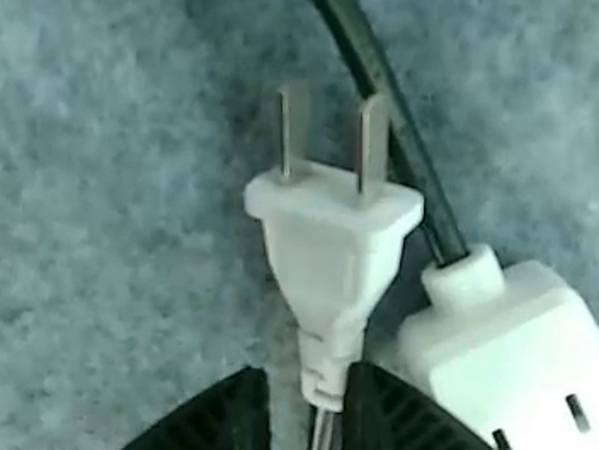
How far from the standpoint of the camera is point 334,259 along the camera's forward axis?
100 mm

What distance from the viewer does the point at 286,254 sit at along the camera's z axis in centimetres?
10.5

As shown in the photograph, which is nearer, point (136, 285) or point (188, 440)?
point (188, 440)

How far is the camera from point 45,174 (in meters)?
0.117

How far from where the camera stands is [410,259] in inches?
4.80

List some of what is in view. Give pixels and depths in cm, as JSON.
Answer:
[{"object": "slotted white outlet socket", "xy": [541, 399], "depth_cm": 11.0}, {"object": "white plastic two-prong plug", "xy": [330, 230], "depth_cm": 9.8}]

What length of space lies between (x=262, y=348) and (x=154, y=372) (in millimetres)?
19

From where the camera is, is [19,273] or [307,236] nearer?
[307,236]

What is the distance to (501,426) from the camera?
11.2 centimetres

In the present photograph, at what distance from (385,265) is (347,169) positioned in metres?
0.022

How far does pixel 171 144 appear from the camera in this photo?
0.116 meters

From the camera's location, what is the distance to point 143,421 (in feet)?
0.432

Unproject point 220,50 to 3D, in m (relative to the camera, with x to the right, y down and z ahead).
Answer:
(-0.011, -0.025, 0.111)

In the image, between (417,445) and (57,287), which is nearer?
(417,445)

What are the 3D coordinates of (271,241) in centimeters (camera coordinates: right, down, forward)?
(-0.4, 0.2, 10.6)

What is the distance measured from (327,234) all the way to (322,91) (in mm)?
25

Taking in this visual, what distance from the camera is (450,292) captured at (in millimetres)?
114

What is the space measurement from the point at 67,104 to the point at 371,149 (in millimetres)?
47
